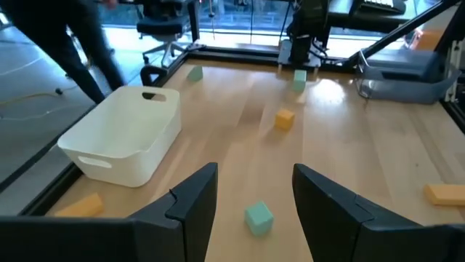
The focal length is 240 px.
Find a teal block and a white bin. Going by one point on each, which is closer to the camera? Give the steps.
Teal block: at (299, 73), depth ~ 64.4 cm
White bin: at (117, 143), depth ~ 48.7 cm
Compare the depths: 48.7 < 64.4
Closer: white bin
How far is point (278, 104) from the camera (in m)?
0.587
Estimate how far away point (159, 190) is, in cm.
39.9
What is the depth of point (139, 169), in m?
0.382
